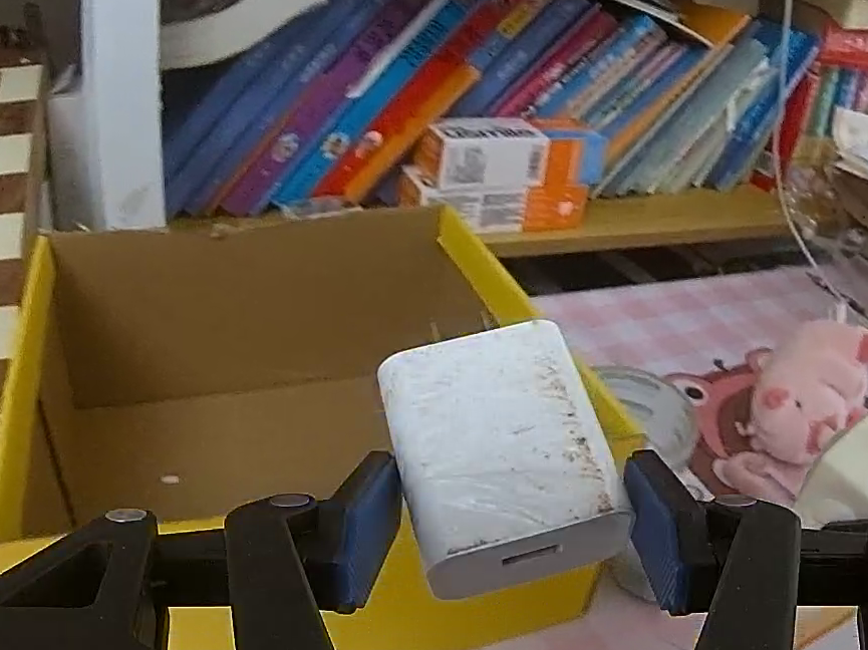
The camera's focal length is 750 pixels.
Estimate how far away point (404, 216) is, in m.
0.43
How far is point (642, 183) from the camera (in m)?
0.71
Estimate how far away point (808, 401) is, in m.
0.44
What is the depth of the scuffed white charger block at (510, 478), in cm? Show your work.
Physical span ≈ 5.2 cm
Edge pixels: (472, 335), (537, 580)
Span in the image = √((537 − 472)² + (580 − 335)²) = 253 px
Depth = focal length × physical span / span in the image = 750 × 5.2 / 253 = 15.4 cm
